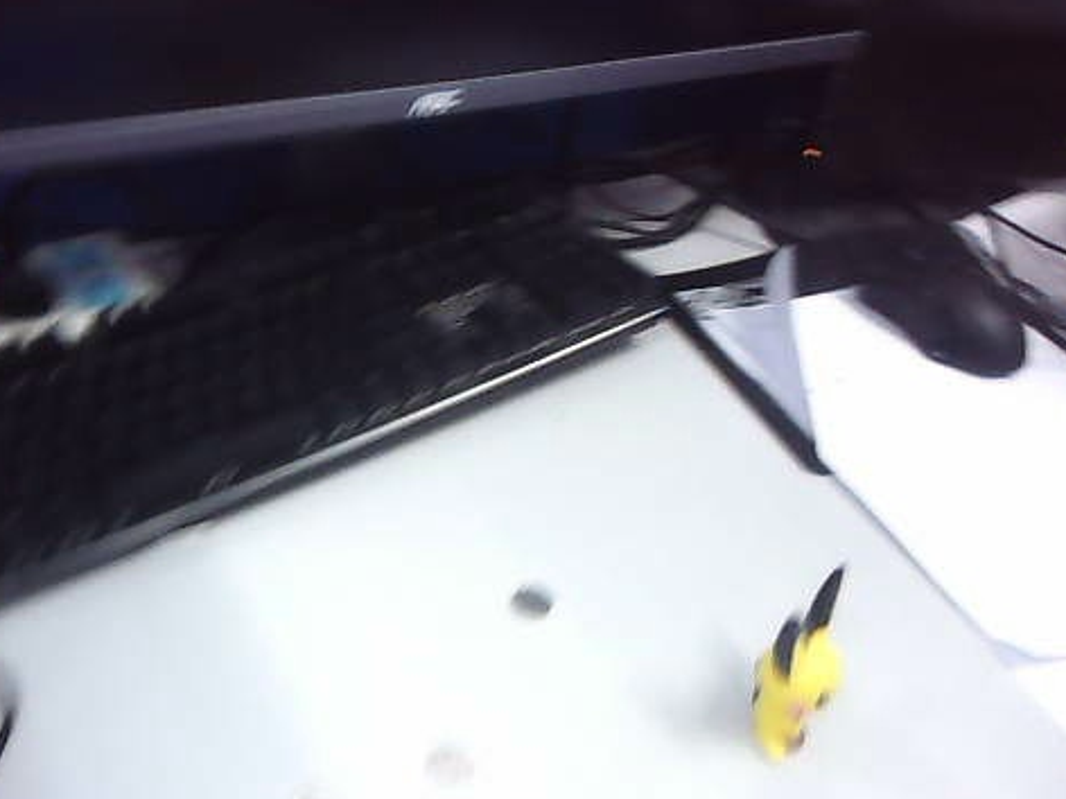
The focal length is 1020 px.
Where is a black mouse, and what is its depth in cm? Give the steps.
Pixel: (949, 314)
Opposite edges: (909, 278), (1017, 367)
Apparent size = √((1017 - 909)² + (367 - 278)²) = 140 px
Real size ≈ 8.4 cm
Distance from the camera = focal length × real size / apparent size = 1020 × 8.4 / 140 = 61.2 cm
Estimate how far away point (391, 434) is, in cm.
54.1
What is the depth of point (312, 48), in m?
0.48
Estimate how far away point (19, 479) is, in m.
0.45
